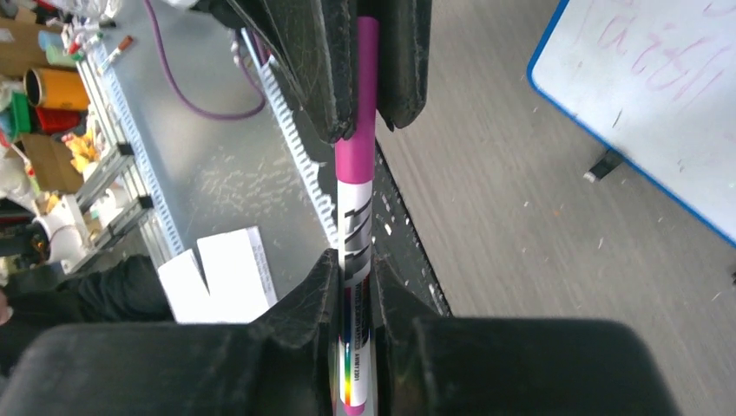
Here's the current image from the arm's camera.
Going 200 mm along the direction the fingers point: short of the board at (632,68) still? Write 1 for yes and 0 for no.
0
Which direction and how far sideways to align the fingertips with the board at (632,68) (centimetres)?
19 cm right
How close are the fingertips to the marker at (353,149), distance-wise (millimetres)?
about 63 mm
